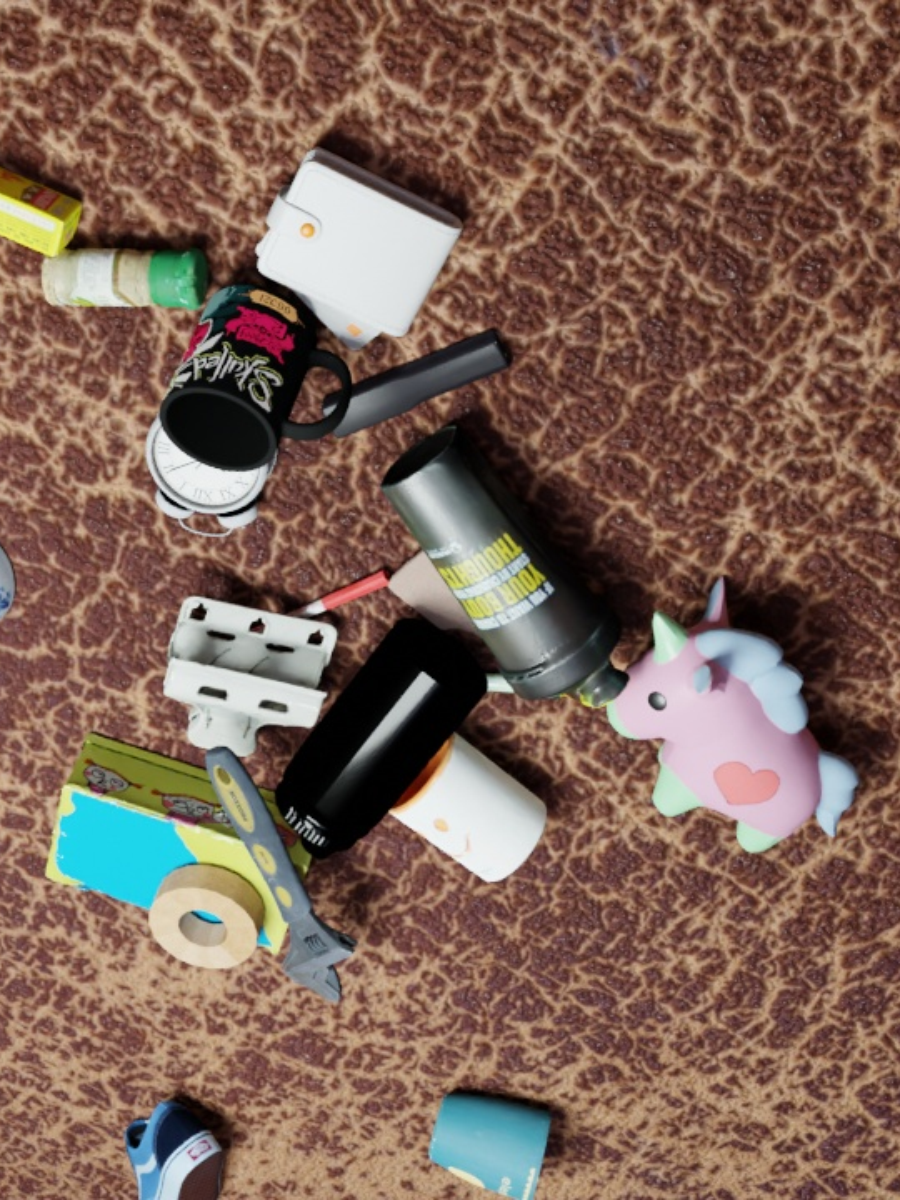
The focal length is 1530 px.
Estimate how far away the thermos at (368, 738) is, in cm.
118.4
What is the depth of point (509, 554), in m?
1.054
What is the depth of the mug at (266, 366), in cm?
103.4
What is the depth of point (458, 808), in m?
1.188
